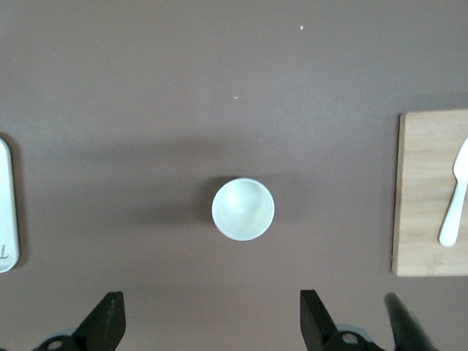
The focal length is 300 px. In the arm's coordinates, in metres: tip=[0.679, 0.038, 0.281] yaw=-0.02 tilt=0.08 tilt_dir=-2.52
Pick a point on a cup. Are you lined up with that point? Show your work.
Cup: pixel (242, 210)
Spot straight below the gripper: (234, 196)
Error right in the image: about 0.011 m
Error up in the image: about -0.021 m
Image right, in the arm's axes = (cos(yaw), sin(yaw)) = (cos(-0.02), sin(-0.02)) = (1.000, -0.020)
Image up, in the arm's axes = (-sin(yaw), cos(yaw)) = (0.020, 1.000)
Move = error right * image right + error up * image up = 0.011 * (1.000, -0.020) + (-0.021) * (0.020, 1.000) = (0.011, -0.021) m
Target = tip + move = (0.679, 0.038) + (0.011, -0.021) = (0.690, 0.017) m
Distance to move = sqrt(0.011^2 + (-0.021)^2) = 0.024 m
Lined up (within 0.02 m)? 0.024 >= 0.02, so no
